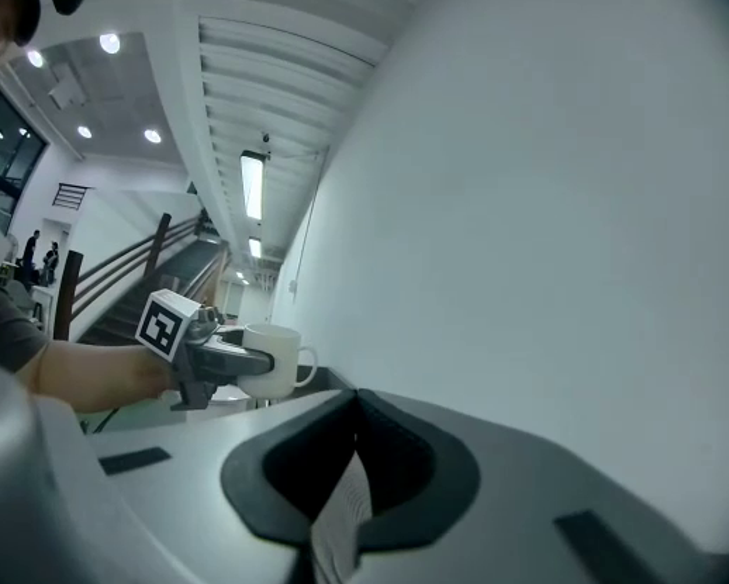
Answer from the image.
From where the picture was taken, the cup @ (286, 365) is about 0.263 m away.
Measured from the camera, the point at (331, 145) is 1.487 m away.
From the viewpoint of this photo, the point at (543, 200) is 0.148 m away.
